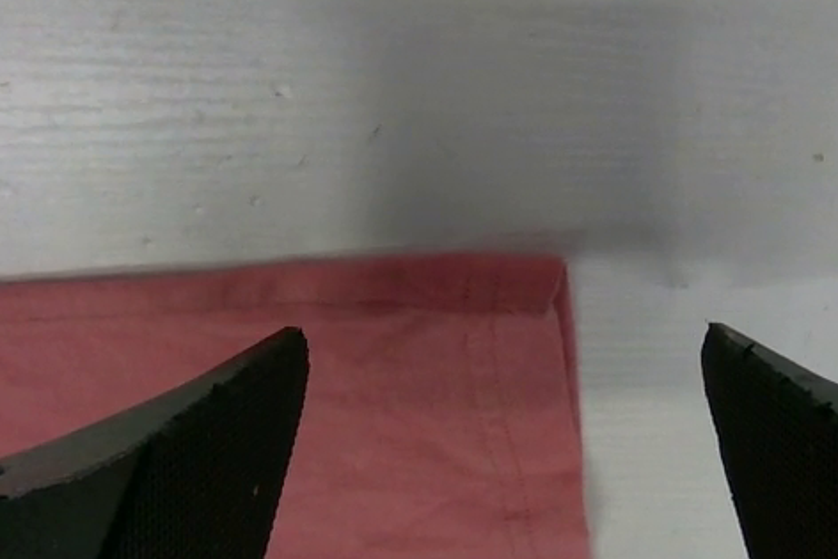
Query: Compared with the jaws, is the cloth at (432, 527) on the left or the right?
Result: left
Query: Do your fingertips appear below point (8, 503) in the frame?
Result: no
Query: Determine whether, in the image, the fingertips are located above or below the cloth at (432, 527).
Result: above
